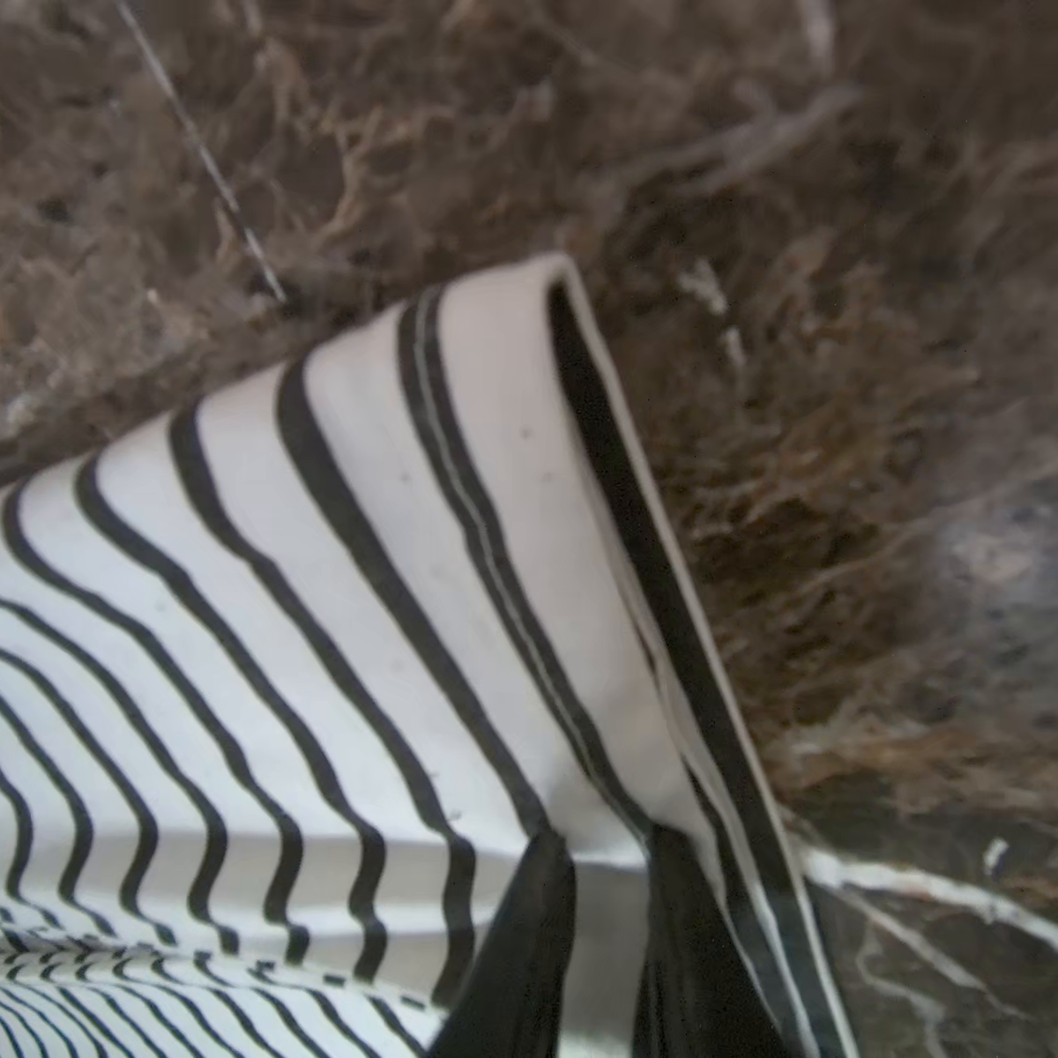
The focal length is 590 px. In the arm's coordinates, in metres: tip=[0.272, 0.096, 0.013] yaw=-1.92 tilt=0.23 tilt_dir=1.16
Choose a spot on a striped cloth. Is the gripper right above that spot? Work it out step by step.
Striped cloth: pixel (182, 725)
Spot straight below the gripper: (619, 828)
Gap right in the image ≈ -0.073 m
Gap up in the image ≈ 0.015 m
Image right, in the arm's axes = (cos(yaw), sin(yaw)) = (cos(-1.92), sin(-1.92)) = (-0.342, -0.940)
Image up, in the arm's axes = (-sin(yaw), cos(yaw)) = (0.940, -0.342)
Move = gap right × image right + gap up × image up = -0.073 × (-0.342, -0.940) + 0.015 × (0.940, -0.342) = (0.039, 0.063) m
Goal = tip + move = (0.272, 0.096) + (0.039, 0.063) = (0.311, 0.159) m
Distance to move = √(0.039² + 0.063²) = 0.074 m
Lined up (within 0.02 m)? 0.074 ≥ 0.02, so no
